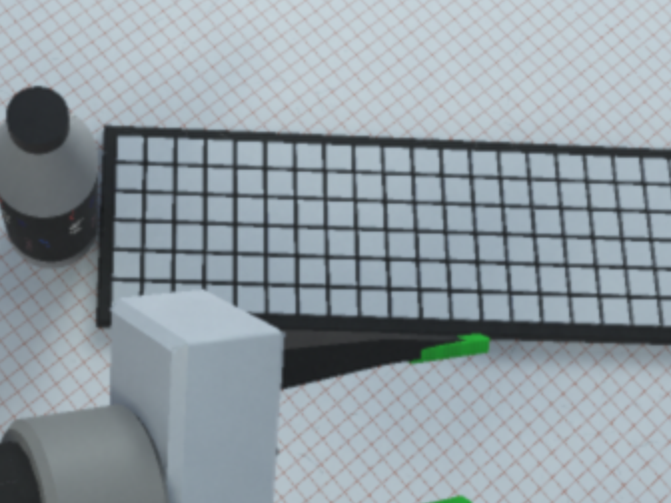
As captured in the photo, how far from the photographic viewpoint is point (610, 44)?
76.0 cm

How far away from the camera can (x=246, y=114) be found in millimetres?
687

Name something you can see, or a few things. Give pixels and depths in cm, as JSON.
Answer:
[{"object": "keyboard", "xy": [444, 236], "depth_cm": 67.6}, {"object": "bottle", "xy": [44, 178], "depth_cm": 50.4}]

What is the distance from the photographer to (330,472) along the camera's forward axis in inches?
24.88

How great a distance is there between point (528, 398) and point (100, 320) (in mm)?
268

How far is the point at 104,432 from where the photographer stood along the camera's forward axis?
1.135 ft

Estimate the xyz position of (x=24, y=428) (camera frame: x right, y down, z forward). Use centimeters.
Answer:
(-10.4, 6.0, 34.2)

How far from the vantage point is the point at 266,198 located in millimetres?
658

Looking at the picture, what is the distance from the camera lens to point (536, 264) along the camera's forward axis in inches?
26.93

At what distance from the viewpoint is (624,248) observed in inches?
27.52

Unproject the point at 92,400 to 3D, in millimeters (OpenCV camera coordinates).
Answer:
(-145, 89, 612)

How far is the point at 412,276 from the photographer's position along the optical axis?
661mm
